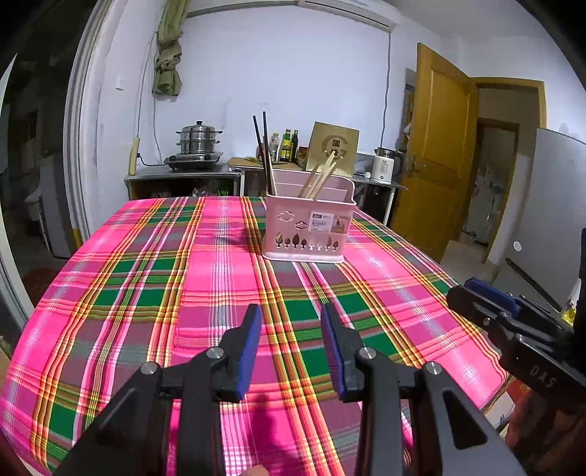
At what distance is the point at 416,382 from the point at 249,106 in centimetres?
176.7

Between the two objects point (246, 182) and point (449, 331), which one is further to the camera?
point (246, 182)

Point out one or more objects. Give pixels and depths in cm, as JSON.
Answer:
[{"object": "cloth", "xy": [147, 293], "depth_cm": 25.8}]

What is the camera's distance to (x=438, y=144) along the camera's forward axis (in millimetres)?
1333

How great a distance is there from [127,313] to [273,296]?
196 mm

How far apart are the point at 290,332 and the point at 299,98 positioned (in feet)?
5.587

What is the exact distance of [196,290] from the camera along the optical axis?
0.284 metres

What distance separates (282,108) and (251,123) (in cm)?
25.4

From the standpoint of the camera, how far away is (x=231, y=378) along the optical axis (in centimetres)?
6.9

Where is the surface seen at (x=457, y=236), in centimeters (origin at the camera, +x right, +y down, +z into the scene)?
(259.5, -23.3, 278.0)

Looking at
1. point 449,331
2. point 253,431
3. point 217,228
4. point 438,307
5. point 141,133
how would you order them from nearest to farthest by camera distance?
point 253,431 < point 449,331 < point 438,307 < point 217,228 < point 141,133

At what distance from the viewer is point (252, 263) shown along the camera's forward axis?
14.12 inches

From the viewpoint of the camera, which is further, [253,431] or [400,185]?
[400,185]

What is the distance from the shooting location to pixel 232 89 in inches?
51.25

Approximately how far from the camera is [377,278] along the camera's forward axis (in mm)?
360

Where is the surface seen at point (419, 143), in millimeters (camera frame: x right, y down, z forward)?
(952, -794, 1312)

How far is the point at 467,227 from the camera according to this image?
2.843m

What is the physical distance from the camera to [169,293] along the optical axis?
0.268 meters
